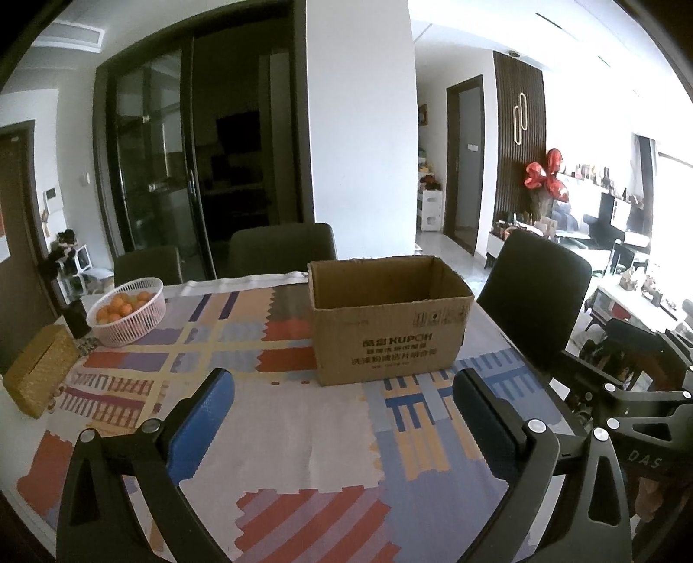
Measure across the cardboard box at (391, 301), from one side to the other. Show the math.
Physical size ≈ 20.5 cm
Edges: (387, 257), (399, 376)
Size in the image = sqrt((399 - 387)^2 + (376 - 257)^2) = 120 px
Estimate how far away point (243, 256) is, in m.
0.869
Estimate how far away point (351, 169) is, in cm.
135.2
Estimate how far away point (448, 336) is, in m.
0.378
